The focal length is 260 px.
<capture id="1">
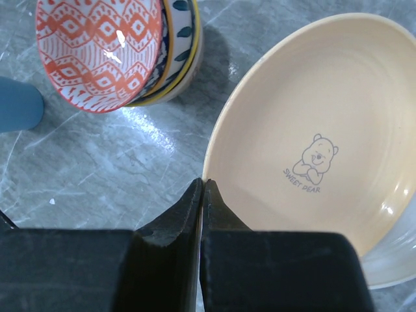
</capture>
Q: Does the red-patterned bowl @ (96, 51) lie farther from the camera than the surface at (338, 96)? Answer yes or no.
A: Yes
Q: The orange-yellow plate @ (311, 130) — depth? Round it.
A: Around 18 cm.
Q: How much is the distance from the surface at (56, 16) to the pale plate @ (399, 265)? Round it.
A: Just about 36 cm.
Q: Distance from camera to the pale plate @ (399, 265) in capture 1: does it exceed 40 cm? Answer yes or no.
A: No
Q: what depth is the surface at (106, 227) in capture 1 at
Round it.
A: Roughly 33 cm from the viewpoint.
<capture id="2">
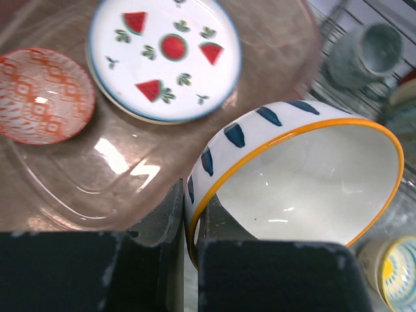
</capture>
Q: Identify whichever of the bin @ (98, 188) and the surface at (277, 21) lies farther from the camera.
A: The surface at (277, 21), by depth.
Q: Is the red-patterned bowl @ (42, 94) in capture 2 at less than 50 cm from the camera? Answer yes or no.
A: Yes
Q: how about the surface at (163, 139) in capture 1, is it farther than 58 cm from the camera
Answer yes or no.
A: No
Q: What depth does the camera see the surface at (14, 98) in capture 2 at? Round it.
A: It's 32 cm away.
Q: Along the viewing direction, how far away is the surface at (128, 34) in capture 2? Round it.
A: The camera is 35 cm from the surface at (128, 34) in capture 2.
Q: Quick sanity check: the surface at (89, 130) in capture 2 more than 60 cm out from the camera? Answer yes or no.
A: No
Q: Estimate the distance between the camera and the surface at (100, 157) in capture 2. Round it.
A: It's 36 cm away.
